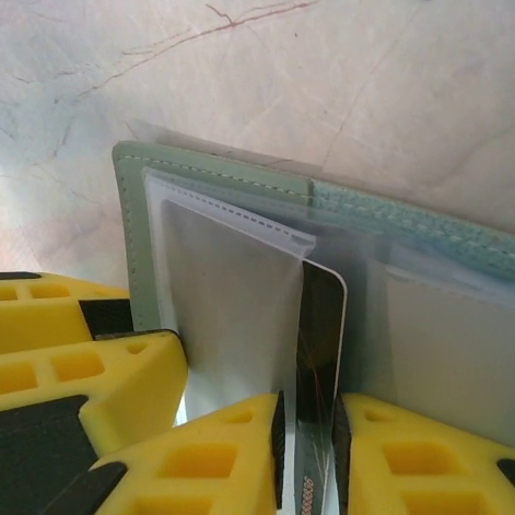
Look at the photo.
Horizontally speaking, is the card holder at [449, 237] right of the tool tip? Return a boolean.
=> true
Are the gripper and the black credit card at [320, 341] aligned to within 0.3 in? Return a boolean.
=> false
